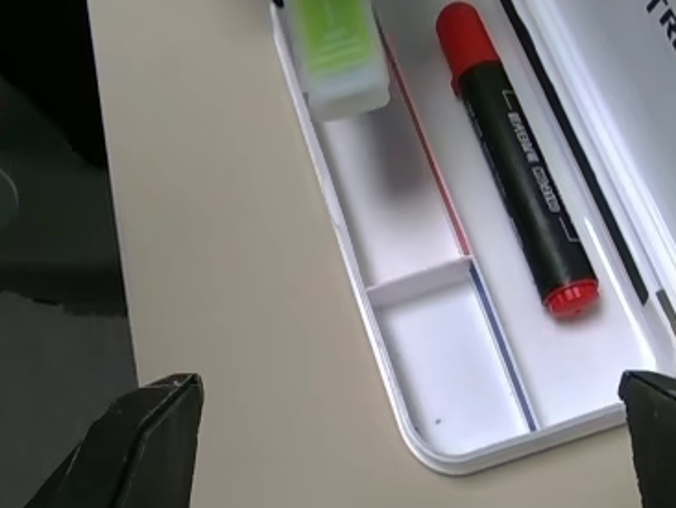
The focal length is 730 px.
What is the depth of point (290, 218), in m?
0.262
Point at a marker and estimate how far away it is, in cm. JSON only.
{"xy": [562, 270], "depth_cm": 22.8}
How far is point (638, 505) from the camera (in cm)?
21.6
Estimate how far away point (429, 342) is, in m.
0.238
